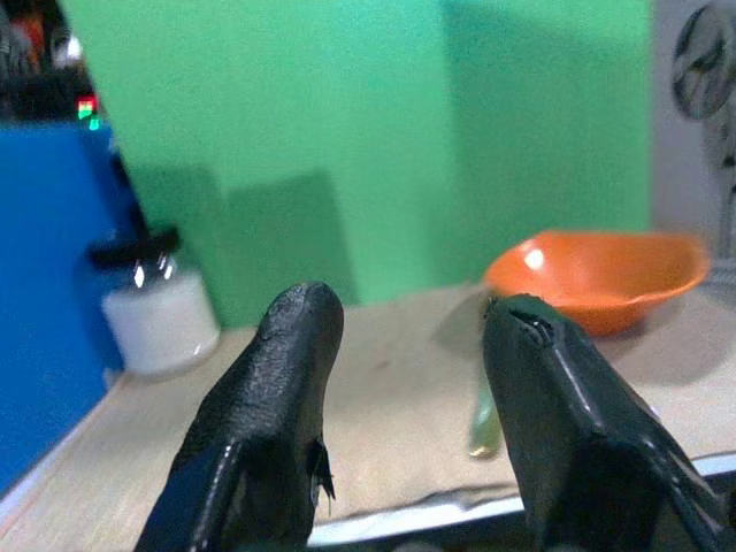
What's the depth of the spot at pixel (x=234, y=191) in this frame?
542 mm

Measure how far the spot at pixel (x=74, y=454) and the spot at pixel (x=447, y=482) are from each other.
324 mm

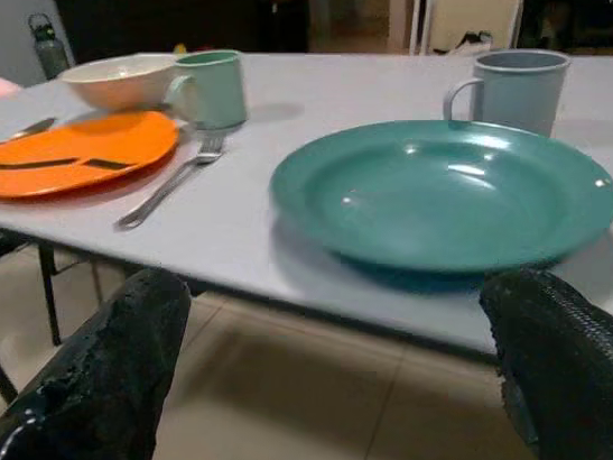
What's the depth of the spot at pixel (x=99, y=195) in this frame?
406 mm

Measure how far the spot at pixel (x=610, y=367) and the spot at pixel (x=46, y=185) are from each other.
451 mm

